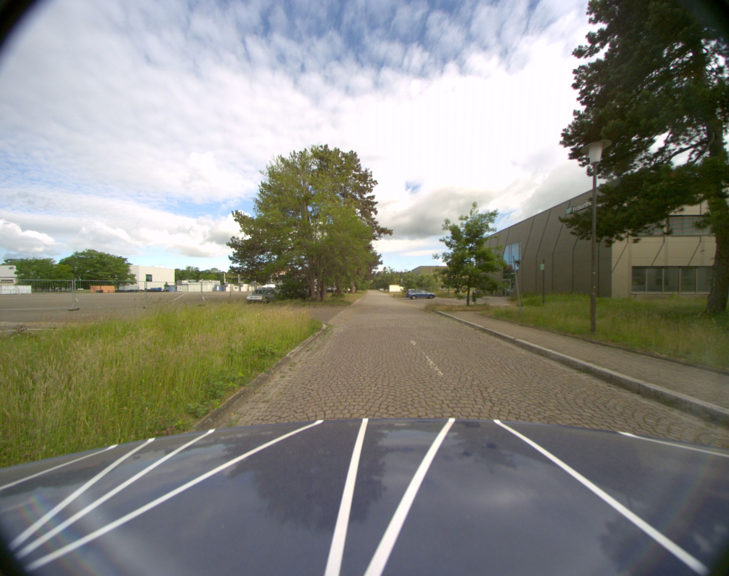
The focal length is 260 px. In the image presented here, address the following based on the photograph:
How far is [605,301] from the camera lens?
19.1m

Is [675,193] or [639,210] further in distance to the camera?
[639,210]

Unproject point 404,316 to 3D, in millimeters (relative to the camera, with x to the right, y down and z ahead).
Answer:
(2266, 1520, 15232)

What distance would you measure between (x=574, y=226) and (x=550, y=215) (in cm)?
1935

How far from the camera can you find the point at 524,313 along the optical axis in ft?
37.1

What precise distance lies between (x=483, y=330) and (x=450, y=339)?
6.65 feet

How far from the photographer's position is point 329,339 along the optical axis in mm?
8985

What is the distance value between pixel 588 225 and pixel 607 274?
14.1 meters

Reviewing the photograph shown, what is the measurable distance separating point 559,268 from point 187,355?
3205 centimetres

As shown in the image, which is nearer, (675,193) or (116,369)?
(116,369)

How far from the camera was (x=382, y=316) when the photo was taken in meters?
15.1

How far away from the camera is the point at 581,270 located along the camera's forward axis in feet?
77.6

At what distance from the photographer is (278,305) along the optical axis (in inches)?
884

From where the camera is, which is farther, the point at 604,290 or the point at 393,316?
the point at 604,290

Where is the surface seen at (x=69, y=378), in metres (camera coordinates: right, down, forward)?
(-3.46, 1.02, 3.00)

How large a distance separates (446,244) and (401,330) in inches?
472

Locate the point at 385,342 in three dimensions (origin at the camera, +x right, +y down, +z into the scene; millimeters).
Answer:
(617, 1601, 7981)

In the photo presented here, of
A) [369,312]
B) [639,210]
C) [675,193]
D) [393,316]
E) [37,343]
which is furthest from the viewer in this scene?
[369,312]

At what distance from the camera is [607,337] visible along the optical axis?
705 centimetres

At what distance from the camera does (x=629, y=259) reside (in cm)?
2040

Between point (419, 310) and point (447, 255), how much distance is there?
4.81 meters

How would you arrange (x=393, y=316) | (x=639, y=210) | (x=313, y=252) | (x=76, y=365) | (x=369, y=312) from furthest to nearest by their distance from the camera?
(x=313, y=252) > (x=369, y=312) > (x=393, y=316) > (x=639, y=210) > (x=76, y=365)

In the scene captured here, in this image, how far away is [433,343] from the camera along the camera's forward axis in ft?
25.8
